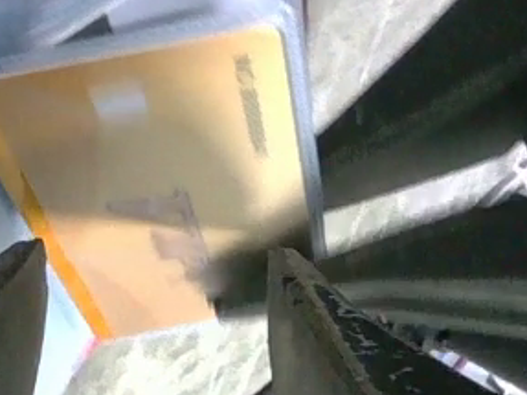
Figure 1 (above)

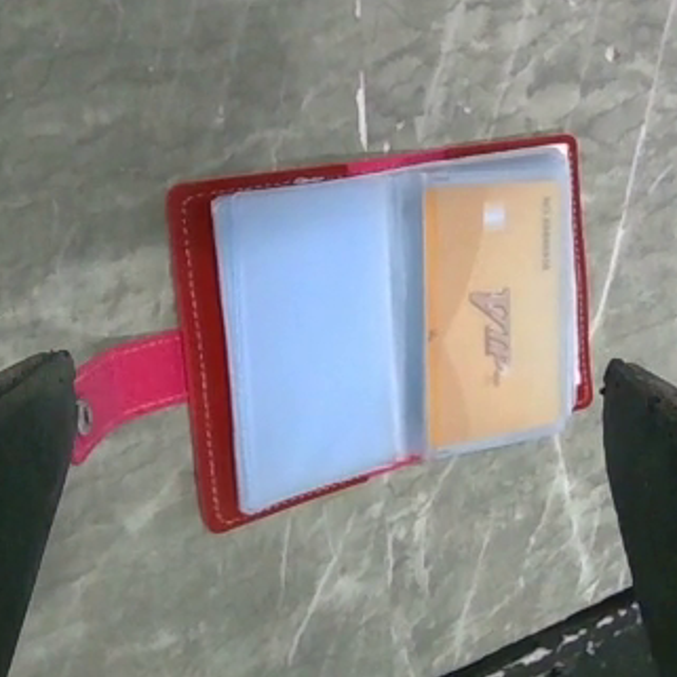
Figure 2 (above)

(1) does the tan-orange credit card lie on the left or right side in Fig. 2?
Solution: right
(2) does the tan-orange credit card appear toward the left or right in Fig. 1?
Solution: left
